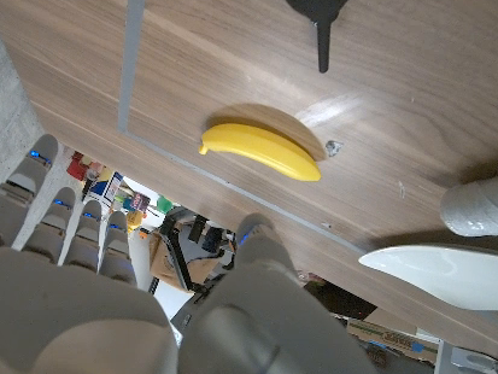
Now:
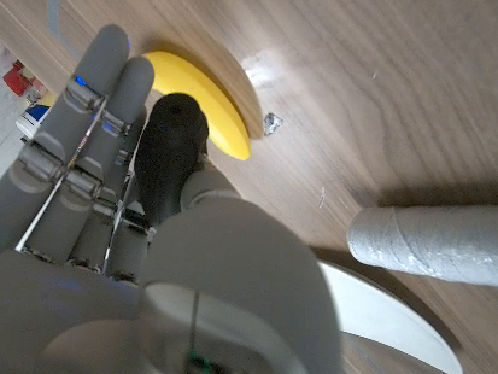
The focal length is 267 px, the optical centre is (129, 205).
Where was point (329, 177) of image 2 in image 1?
[402, 173]
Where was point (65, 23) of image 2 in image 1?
[133, 123]
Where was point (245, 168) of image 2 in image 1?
[319, 185]
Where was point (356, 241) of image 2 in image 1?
[452, 219]
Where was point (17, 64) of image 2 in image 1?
[76, 156]
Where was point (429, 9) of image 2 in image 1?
[437, 58]
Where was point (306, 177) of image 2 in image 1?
[380, 178]
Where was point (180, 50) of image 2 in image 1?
[239, 119]
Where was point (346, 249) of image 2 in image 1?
[445, 227]
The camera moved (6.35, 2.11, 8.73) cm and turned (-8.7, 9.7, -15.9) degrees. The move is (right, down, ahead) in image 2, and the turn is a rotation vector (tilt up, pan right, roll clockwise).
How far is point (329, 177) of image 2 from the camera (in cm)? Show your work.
Match in image 1: (402, 173)
Lens distortion: small
Without the rotation = (402, 173) rotated by (8.7, -9.7, 15.9) degrees = (328, 200)
Parallax in y = 200 - 177 = 23 px
Pixels from centre = 200 - 205 = -5 px
Depth = (focal length · move down - pixels from centre · move ahead) / parallax = (267 · 2.11 - (-5) · 8.73) / 23 = (563.37 - (-43.65)) / 23 = 607.02 / 23 = 26.4 cm
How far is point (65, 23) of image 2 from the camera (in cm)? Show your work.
Match in image 1: (133, 123)
Lens distortion: small, but non-square pixels can throw off triangulation
Depth ≈ 37.1 cm
